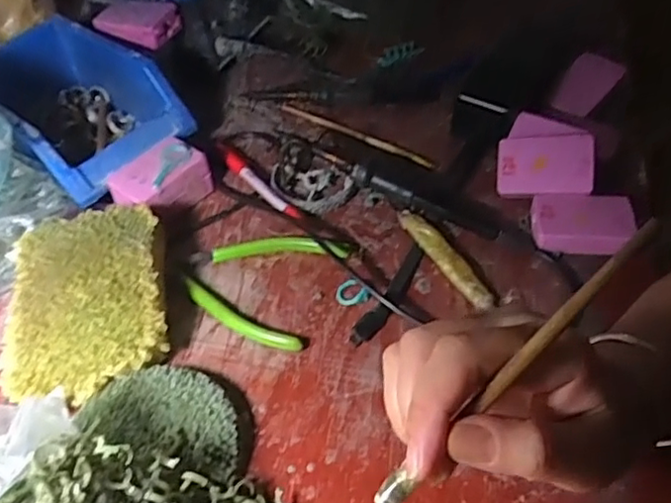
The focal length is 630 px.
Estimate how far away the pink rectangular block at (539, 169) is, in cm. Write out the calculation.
Edge pixels: (496, 166), (594, 163)
Real size ≈ 7.5 cm
Apparent size = √((594 − 496)² + (166 − 163)²) = 98 px
Distance from the camera = focal length × real size / apparent size = 630 × 7.5 / 98 = 48.2 cm
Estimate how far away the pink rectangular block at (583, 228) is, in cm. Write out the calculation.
Edge pixels: (530, 225), (636, 225)
Real size ≈ 7.8 cm
Apparent size = 636 − 530 = 106 px
Distance from the camera = focal length × real size / apparent size = 630 × 7.8 / 106 = 46.4 cm
